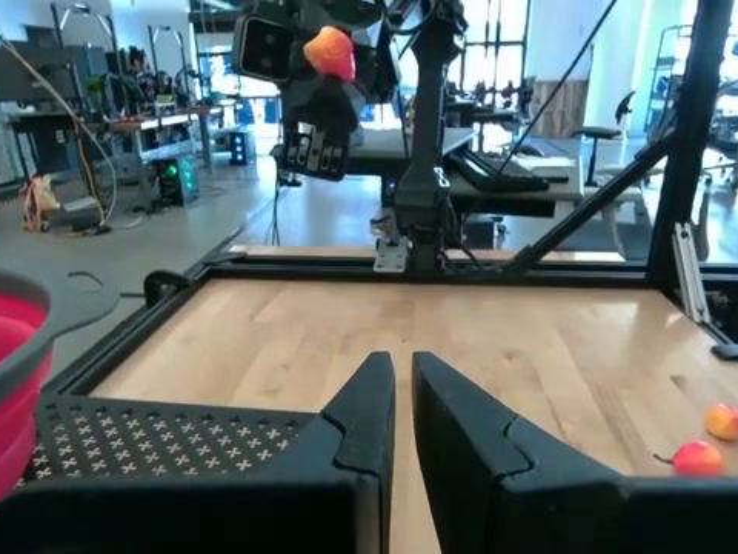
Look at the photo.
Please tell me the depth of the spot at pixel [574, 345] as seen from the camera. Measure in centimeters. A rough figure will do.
~62 centimeters

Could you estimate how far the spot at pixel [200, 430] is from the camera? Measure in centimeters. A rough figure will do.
~26 centimeters

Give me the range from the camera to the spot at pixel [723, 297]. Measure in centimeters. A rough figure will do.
~77 centimeters

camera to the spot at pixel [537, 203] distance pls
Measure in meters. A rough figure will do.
~1.13 meters

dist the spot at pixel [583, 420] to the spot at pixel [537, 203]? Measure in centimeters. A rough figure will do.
~74 centimeters

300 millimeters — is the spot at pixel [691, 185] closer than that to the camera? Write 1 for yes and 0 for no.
0

